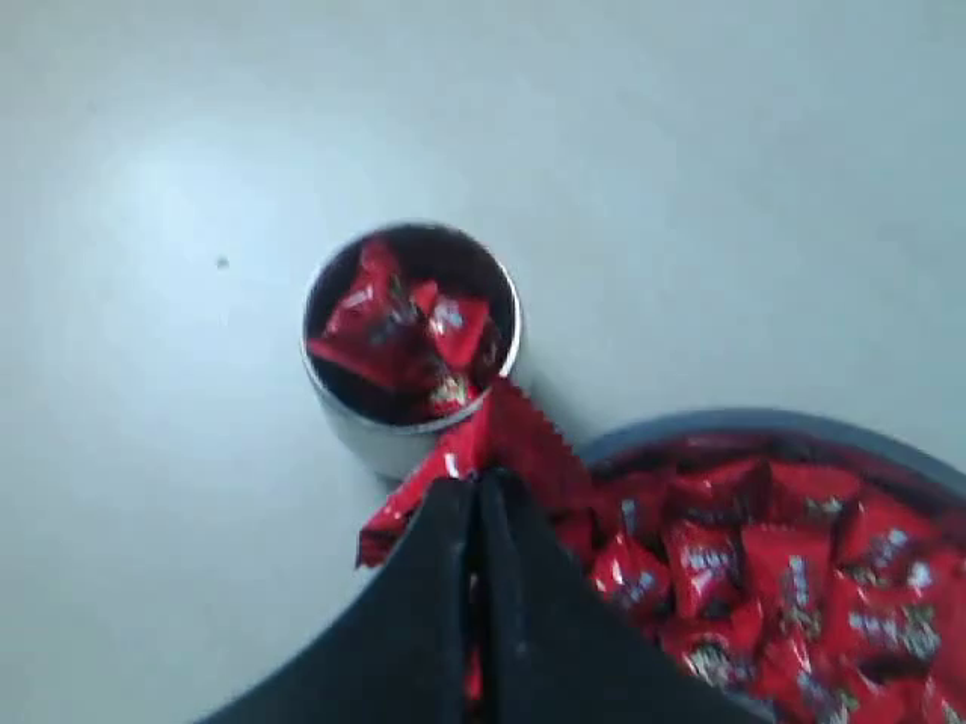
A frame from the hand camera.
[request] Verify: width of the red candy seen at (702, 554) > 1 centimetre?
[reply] Yes.
